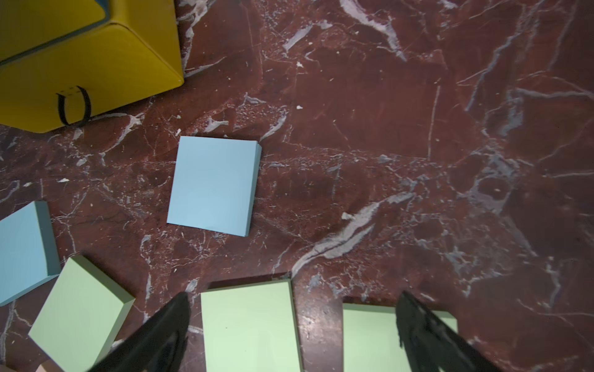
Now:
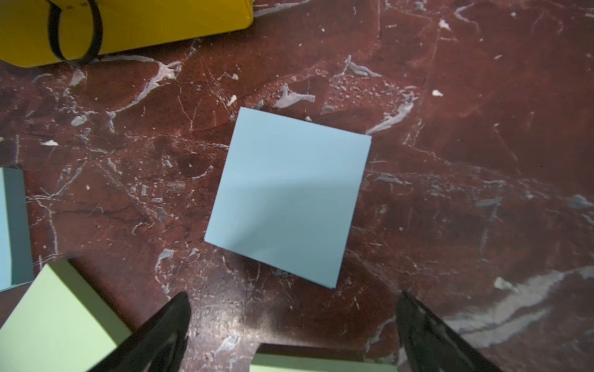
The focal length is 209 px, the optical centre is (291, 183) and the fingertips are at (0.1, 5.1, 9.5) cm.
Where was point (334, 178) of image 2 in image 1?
[238, 170]
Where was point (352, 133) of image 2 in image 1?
[246, 140]
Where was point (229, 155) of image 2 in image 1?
[176, 167]
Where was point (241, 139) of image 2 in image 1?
[183, 157]
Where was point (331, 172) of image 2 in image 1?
[236, 166]
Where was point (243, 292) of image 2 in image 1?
[196, 252]
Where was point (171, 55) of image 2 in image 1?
[137, 109]
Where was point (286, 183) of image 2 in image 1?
[211, 178]
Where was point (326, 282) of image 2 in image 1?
[240, 233]
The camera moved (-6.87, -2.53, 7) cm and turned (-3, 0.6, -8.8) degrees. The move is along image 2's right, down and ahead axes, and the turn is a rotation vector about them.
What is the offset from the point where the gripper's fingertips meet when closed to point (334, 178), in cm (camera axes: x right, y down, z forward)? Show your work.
Same point in image 1: (238, 170)
Lens distortion: small
Without the rotation = (238, 170) rotated by (3, -0.6, 8.8) degrees = (239, 151)
Parallax in x = 239 − 334 = -95 px
Pixels from centre = 239 − 291 = -52 px
Depth = (focal length × move right − pixels from centre × move ahead) ÷ parallax = (209 × (-6.87) − (-52) × 7) ÷ (-95) = (-1435.83 − (-364)) ÷ (-95) = -1071.83 ÷ (-95) = 11.3 cm
Right of the camera = (x − centre x) × depth ÷ focal length = (334 − 291) × 11.3 ÷ 209 = 2.3 cm
Down from the camera = (y − centre y) × depth ÷ focal length = (178 − 183) × 11.3 ÷ 209 = -0.3 cm
From the fingertips = (right, down, depth) − fingertips = (2.3, -0.3, 11.3) − (0.1, 5.1, 9.5) = (2.2, -5.4, 1.8) cm
Between the fingers? no
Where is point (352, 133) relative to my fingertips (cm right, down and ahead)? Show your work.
Same point in image 1: (246, 140)
Lens distortion: small
Without the rotation = (246, 140) rotated by (3, -0.6, 8.8) degrees = (251, 122)
Parallax in x = 251 − 352 = -101 px
Pixels from centre = 251 − 291 = -40 px
Depth = (focal length × move right − pixels from centre × move ahead) ÷ parallax = (209 × (-6.87) − (-40) × 7) ÷ (-101) = (-1435.83 − (-280)) ÷ (-101) = -1155.83 ÷ (-101) = 11.4 cm
Right of the camera ≈ 3.4 cm
Down from the camera ≈ -2.6 cm
From the fingertips = (right, down, depth) − fingertips = (3.4, -2.6, 11.4) − (0.1, 5.1, 9.5) = (3.3, -7.7, 1.9) cm
Between the fingers? no
